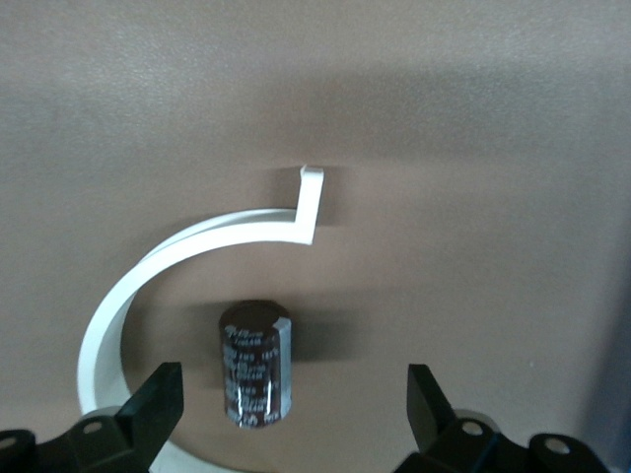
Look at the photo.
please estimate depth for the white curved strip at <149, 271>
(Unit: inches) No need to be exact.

Around 5 in.

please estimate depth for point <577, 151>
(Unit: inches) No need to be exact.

Around 6 in.

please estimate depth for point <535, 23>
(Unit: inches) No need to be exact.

Around 5 in.

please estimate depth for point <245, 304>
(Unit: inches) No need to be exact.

Around 7 in.

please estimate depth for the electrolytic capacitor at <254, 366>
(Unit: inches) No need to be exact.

Around 6 in.

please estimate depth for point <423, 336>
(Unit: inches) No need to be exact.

Around 7 in.

